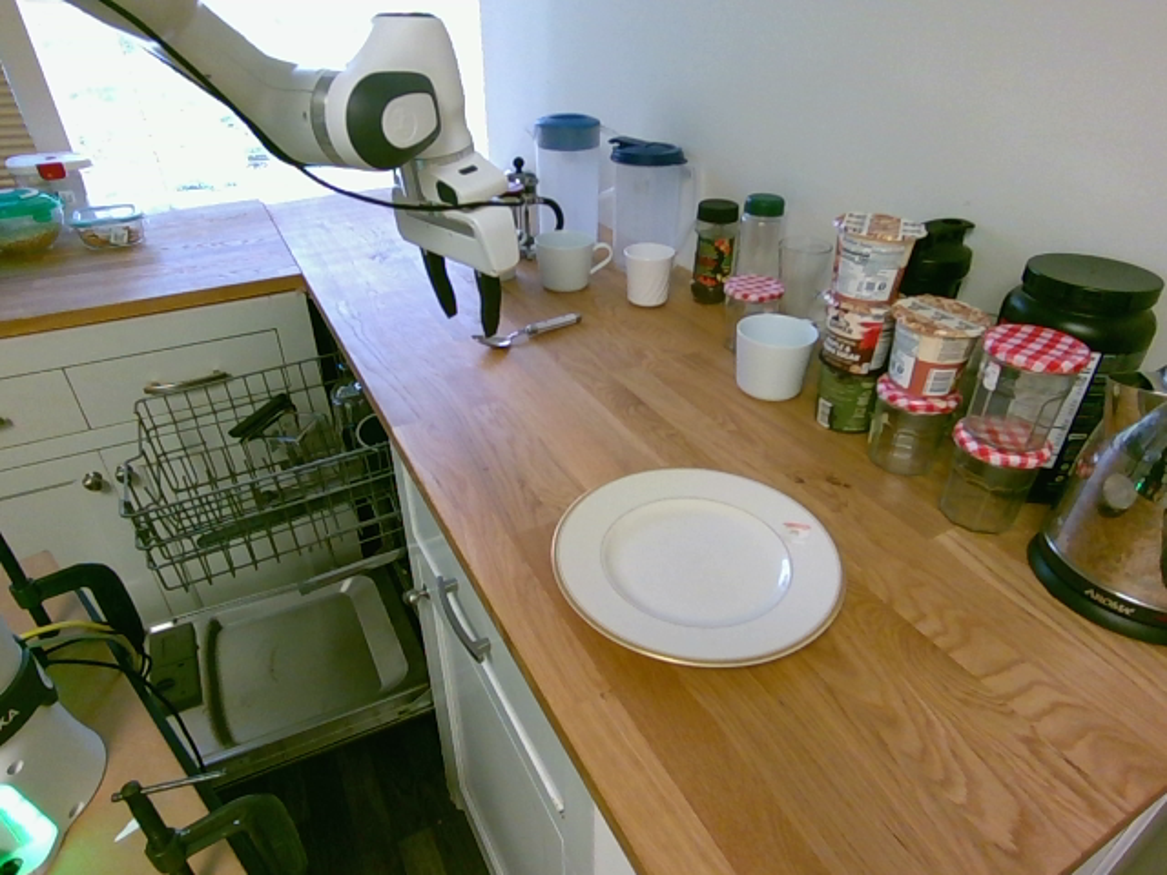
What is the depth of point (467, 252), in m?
0.789
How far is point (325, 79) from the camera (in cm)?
64.1
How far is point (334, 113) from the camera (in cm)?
63.2
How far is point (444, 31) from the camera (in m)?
0.688
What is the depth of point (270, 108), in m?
0.671
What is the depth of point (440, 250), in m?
0.831
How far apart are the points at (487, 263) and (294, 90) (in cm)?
24.1
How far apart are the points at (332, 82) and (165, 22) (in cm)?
16.3
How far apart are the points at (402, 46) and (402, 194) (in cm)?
19.4
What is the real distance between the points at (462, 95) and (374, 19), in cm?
10.4
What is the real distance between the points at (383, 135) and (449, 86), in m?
0.108
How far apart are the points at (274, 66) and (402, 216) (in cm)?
21.9
